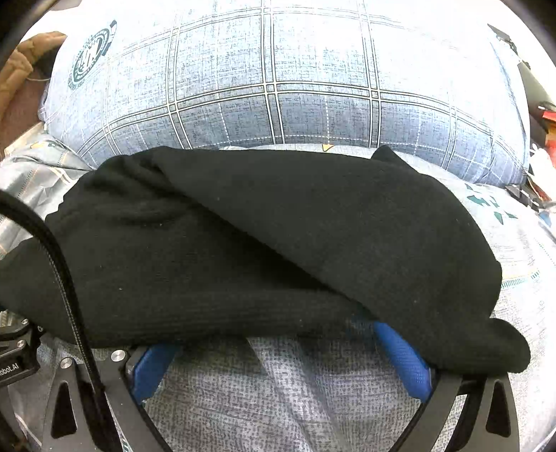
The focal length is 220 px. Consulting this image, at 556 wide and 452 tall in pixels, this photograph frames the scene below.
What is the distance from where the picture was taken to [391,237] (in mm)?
94

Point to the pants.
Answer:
(242,249)

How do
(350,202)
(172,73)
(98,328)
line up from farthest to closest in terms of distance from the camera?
(172,73)
(350,202)
(98,328)

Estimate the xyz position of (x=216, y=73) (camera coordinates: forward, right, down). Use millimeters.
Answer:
(247, -86, -218)

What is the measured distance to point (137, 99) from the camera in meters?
0.254

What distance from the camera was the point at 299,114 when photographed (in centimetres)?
27.2

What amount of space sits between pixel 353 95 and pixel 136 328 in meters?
0.332

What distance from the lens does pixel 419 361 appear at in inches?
2.33

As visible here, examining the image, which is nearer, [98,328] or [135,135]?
[98,328]

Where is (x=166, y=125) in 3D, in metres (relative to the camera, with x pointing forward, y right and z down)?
(0.278, -0.167, -0.155)

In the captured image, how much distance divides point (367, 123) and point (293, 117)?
105 millimetres

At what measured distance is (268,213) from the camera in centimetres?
10.7

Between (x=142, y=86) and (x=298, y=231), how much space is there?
1.148 ft

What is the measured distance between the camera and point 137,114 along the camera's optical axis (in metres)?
0.264

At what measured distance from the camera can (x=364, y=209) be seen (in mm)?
103

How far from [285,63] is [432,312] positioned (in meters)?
0.316

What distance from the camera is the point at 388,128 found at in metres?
0.269

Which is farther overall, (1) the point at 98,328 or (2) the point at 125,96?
(2) the point at 125,96
